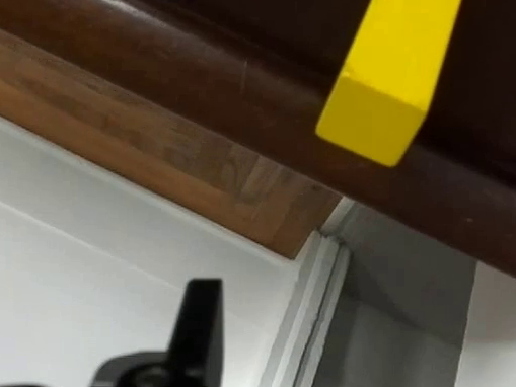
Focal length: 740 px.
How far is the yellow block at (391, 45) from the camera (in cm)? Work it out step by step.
Actual size ≈ 2.6 cm
Opposite edges: (358, 31), (440, 66)
Size in the image = sqrt((440 - 358)^2 + (66 - 31)^2) = 89 px
Depth = focal length * actual size / size in the image = 740 * 2.6 / 89 = 21.6 cm
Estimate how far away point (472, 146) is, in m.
0.316
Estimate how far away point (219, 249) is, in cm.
156.6
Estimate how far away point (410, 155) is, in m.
0.316
